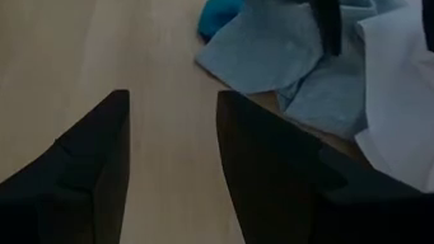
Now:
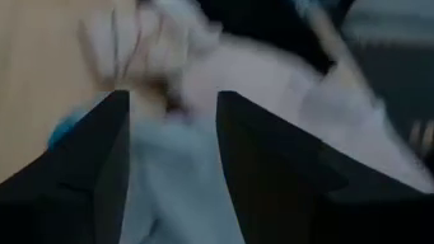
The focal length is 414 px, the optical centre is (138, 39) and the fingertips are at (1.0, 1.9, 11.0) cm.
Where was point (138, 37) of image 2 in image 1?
out of view
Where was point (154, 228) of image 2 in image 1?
[321, 60]
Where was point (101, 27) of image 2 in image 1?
out of view
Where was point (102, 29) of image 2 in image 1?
out of view
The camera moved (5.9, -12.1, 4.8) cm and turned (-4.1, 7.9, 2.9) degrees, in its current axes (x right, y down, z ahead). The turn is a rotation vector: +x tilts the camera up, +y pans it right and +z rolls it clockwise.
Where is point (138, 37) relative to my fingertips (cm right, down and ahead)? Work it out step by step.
In image 1: out of view, so can't triangulate
Estimated depth ≈ 34.3 cm
Right of the camera = (x - centre x) · depth / focal length = (138 - 138) · 34.3 / 414 = 0.0 cm
Down from the camera = (y - centre y) · depth / focal length = (37 - 39) · 34.3 / 414 = -0.2 cm
Offset = (right, down, depth) - fingertips = (0.0, -0.2, 34.3) - (1.0, 1.9, 11.0) = (-1.0, -2.1, 23.3) cm
Would the fingertips close on that exact spot? no
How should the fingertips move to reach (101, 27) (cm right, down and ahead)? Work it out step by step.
In image 1: out of view, so can't triangulate
Estimated depth ≈ 35.6 cm
Right of the camera = (x - centre x) · depth / focal length = (101 - 138) · 35.6 / 414 = -3.2 cm
Down from the camera = (y - centre y) · depth / focal length = (27 - 39) · 35.6 / 414 = -1.0 cm
Offset = (right, down, depth) - fingertips = (-3.2, -1.0, 35.6) - (1.0, 1.9, 11.0) = (-4.2, -2.9, 24.6) cm
Would the fingertips close on that exact spot? no
